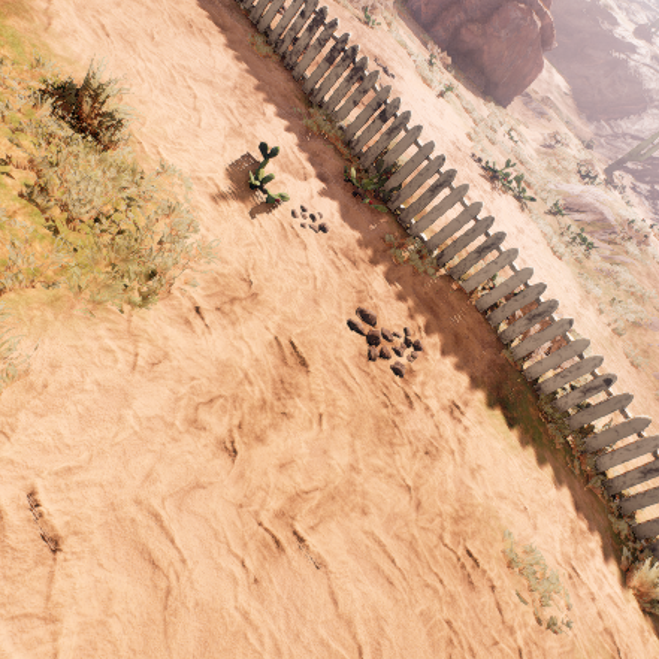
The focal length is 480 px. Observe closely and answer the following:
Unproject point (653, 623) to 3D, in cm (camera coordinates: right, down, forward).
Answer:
(308, 275, 478)

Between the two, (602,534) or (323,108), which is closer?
(602,534)

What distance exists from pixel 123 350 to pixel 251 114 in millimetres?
3625

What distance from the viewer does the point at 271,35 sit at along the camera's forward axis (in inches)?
268

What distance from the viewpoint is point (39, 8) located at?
390 centimetres

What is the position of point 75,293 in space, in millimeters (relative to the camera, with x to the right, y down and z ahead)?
(-1463, -223, 2812)

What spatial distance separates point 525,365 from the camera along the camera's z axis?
6016 mm

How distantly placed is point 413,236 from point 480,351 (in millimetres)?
1793

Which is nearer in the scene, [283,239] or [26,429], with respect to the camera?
[26,429]

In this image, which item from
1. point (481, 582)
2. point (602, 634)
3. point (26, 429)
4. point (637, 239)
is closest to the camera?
point (26, 429)

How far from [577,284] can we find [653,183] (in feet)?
101

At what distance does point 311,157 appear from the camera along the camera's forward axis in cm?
578

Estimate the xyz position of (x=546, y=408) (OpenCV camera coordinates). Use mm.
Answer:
(2529, 891, 5623)

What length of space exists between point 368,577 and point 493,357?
132 inches

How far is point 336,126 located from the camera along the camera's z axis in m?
6.58

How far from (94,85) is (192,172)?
97 centimetres

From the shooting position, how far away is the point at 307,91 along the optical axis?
6709mm

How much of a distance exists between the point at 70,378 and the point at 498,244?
4.78 m

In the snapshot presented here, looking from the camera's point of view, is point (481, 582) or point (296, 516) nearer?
point (296, 516)

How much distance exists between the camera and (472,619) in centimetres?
331

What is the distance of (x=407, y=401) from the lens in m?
4.47

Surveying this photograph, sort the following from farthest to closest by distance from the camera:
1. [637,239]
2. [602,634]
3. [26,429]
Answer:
[637,239]
[602,634]
[26,429]

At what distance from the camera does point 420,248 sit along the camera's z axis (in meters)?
5.99
